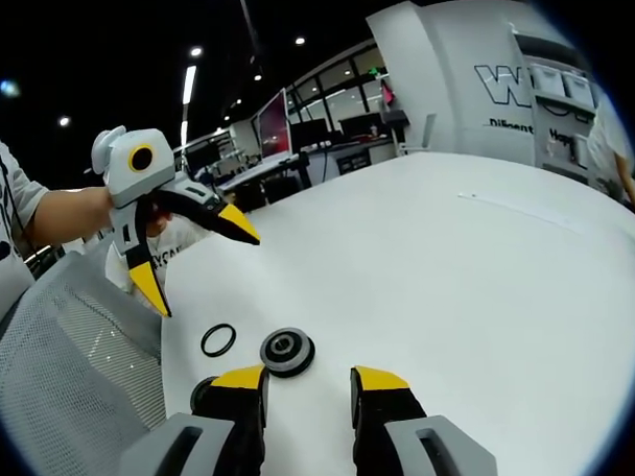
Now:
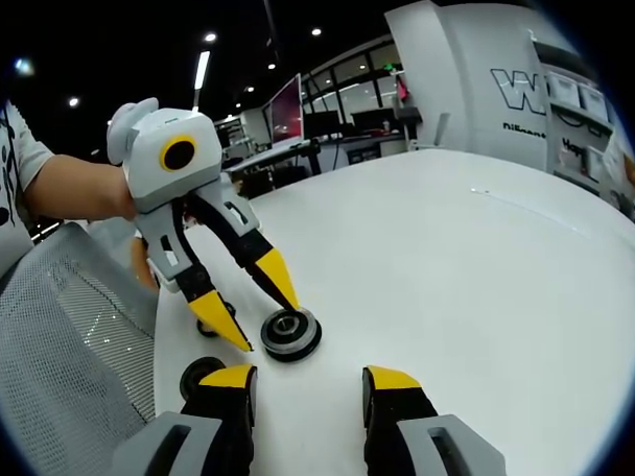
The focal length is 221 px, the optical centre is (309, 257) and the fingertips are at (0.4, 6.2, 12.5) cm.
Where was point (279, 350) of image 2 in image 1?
[277, 367]
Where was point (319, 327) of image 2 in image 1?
[312, 344]
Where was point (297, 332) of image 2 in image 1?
[292, 351]
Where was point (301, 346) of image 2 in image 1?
[296, 363]
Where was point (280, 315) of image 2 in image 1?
[276, 336]
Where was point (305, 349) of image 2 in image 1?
[301, 365]
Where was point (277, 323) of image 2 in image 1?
[274, 343]
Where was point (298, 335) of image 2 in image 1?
[293, 354]
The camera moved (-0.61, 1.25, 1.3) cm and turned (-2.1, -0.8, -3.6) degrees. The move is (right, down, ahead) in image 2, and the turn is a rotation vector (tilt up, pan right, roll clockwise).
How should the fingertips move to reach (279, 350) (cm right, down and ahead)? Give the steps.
Match in image 1: (277, 367)
Lens distortion: small
With the camera's turn undone = (277, 367) rotated by (2.1, 0.8, 3.6) degrees = (274, 355)
Disparity in x = 274 - 279 = -5 px, too small to triangulate
Depth by eye: about 14.1 cm
Right of the camera: about -2.1 cm
Down from the camera: about 6.3 cm
Offset = (right, down, depth) - fingertips = (-2.1, 6.3, 14.1) - (0.4, 6.2, 12.5) = (-2.5, 0.1, 1.6) cm
Between the fingers? no
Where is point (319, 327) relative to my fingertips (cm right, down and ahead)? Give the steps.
Match in image 1: (312, 344)
Lens distortion: small
With the camera's turn undone = (312, 344) rotated by (2.1, 0.8, 3.6) degrees = (310, 335)
Disparity in x = 310 - 319 = -9 px, too small to triangulate
Depth by eye: about 15.7 cm
Right of the camera = (x - centre x) * depth / focal length = (319 - 309) * 15.7 / 221 = 0.7 cm
Down from the camera = (y - centre y) * depth / focal length = (327 - 257) * 15.7 / 221 = 5.0 cm
Offset = (right, down, depth) - fingertips = (0.7, 5.0, 15.7) - (0.4, 6.2, 12.5) = (0.3, -1.2, 3.2) cm
Between the fingers? no
